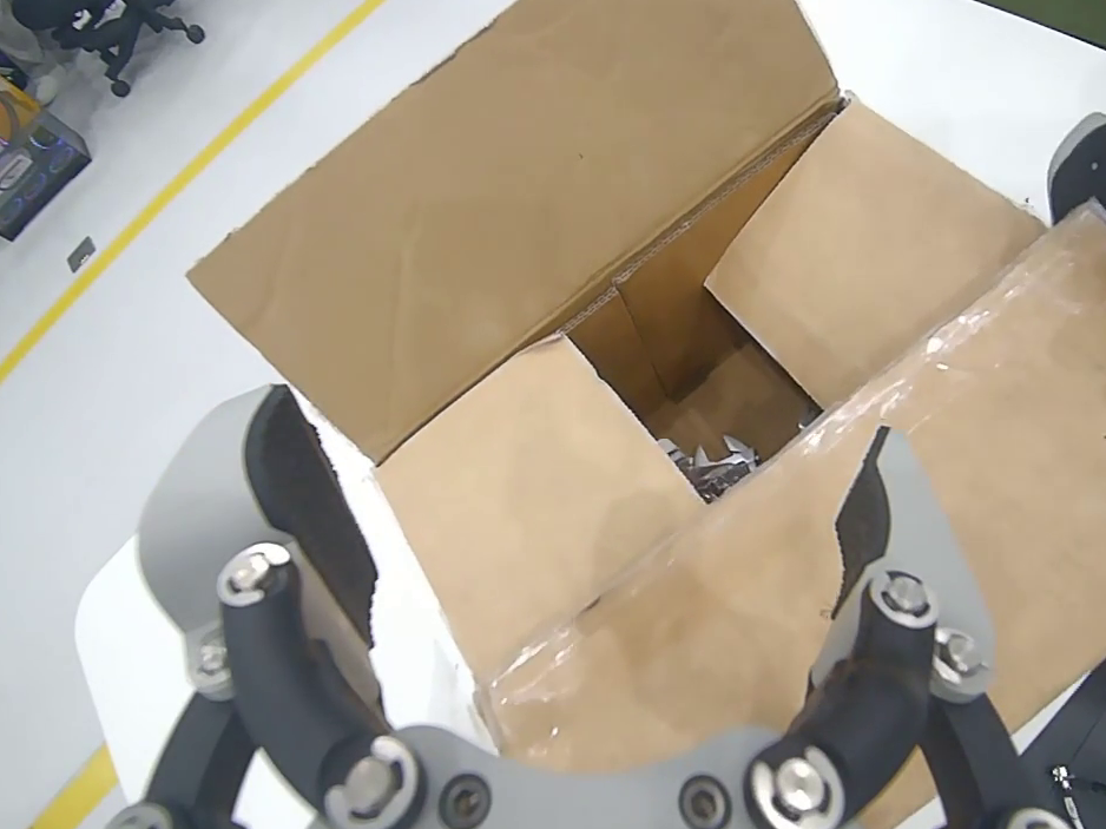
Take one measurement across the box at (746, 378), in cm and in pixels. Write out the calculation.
Real size ≈ 31.0 cm
Opposite edges: (450, 624), (981, 185)
Apparent size = √((981 - 450)² + (624 - 185)²) = 689 px
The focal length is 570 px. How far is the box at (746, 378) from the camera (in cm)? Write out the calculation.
Depth = focal length · real size / apparent size = 570 · 31.0 / 689 = 25.6 cm
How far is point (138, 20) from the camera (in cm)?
213.6
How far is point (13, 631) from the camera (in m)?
1.34
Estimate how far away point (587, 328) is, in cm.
30.6
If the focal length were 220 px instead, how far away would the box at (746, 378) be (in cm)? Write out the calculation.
Depth = focal length · real size / apparent size = 220 · 31.0 / 689 = 9.9 cm
